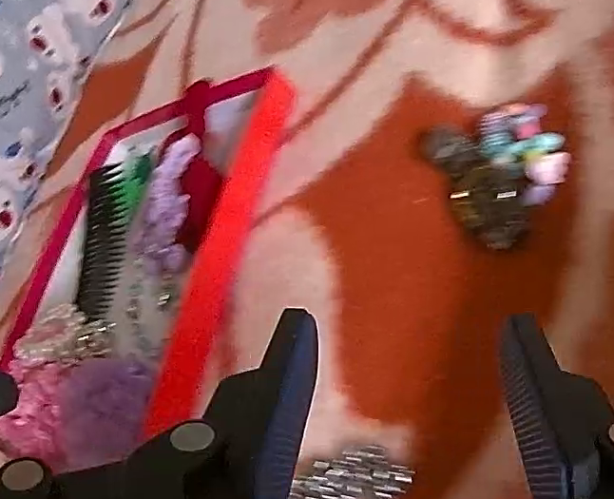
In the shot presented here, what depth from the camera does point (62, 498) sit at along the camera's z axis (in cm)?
7.8

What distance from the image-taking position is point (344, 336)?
27.3 centimetres

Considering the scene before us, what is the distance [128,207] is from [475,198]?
0.28 m

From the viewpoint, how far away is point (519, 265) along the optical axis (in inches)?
9.33

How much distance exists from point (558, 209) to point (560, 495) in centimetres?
18.6

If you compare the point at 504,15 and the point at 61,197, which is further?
the point at 61,197

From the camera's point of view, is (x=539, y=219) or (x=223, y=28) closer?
(x=539, y=219)

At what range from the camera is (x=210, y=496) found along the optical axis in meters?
0.08

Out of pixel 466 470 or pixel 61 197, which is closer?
pixel 466 470

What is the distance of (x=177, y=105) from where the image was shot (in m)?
0.44

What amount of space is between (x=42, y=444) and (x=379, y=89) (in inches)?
12.08

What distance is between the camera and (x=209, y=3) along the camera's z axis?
0.53 metres

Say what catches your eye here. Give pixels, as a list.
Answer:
- pastel bead band (497,168)

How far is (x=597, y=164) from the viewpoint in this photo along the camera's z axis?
0.752 feet

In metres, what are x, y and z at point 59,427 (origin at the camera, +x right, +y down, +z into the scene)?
(-0.149, 0.108, 0.318)

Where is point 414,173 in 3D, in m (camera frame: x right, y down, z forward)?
(0.056, -0.039, 0.300)

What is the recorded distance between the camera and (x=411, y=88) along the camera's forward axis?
0.33m

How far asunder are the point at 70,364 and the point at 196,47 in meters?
0.31
